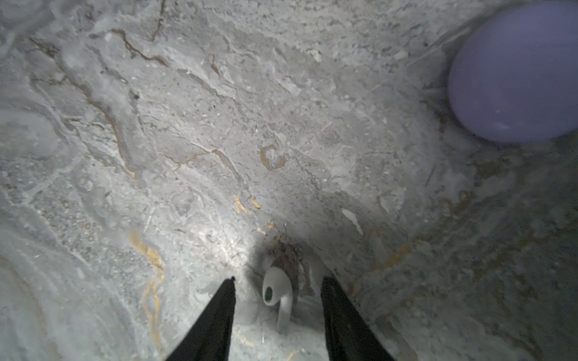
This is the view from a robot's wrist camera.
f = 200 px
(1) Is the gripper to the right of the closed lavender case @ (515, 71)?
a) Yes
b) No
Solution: b
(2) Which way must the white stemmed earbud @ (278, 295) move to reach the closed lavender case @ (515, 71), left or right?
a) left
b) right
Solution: b
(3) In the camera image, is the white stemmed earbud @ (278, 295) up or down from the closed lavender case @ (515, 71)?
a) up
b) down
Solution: b
